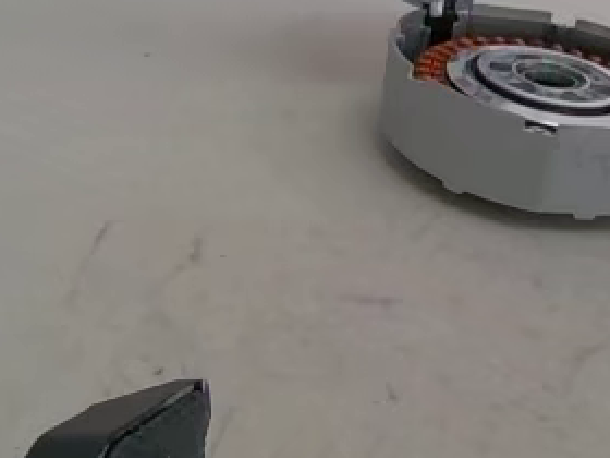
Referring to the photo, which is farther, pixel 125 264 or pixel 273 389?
pixel 125 264

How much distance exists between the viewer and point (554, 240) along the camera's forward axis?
0.214m

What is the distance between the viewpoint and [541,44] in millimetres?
273

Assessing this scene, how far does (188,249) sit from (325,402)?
0.186 feet

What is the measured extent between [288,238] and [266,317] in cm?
3.1

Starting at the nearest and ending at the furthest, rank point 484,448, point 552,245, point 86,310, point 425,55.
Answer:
point 484,448
point 86,310
point 552,245
point 425,55

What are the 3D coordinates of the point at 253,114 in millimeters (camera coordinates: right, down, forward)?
(-14, -33, 262)

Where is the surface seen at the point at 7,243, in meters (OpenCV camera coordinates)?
(-0.064, 0.004, 0.194)

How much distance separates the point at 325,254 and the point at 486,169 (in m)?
0.050

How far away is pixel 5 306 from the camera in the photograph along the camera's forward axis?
17.6 centimetres

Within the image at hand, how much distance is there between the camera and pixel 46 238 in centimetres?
19.7

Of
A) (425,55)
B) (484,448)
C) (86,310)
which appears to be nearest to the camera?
(484,448)

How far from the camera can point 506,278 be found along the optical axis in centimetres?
19.8

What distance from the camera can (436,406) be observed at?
0.158 m

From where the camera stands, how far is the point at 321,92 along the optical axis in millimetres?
282

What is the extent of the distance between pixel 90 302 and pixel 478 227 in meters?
0.096

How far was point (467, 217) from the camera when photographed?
222 mm

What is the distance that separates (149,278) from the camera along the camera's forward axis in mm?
187

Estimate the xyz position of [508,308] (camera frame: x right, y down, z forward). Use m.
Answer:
(0.046, 0.018, 0.187)

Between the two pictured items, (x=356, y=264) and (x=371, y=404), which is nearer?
(x=371, y=404)

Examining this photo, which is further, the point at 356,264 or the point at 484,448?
the point at 356,264
